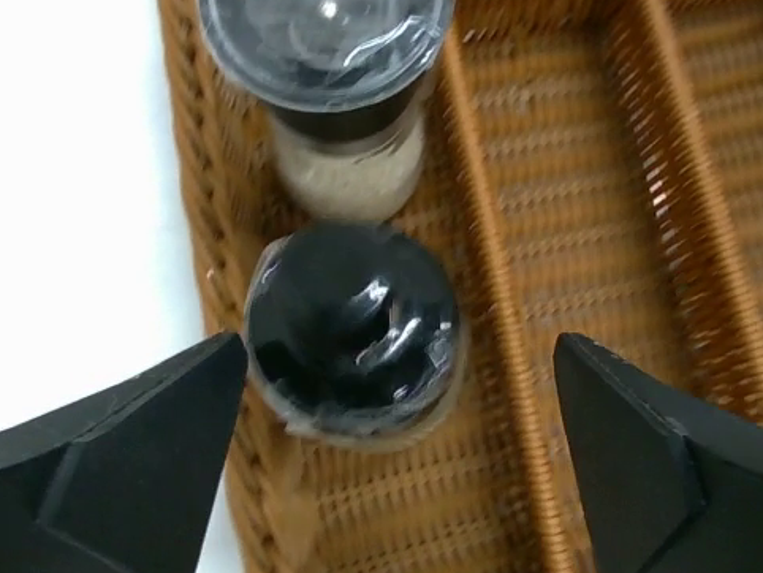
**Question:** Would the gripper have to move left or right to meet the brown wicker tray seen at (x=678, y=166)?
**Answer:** right

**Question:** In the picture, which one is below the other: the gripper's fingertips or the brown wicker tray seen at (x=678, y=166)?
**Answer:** the gripper's fingertips

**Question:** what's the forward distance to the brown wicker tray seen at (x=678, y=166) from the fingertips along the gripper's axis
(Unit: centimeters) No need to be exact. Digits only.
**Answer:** 11

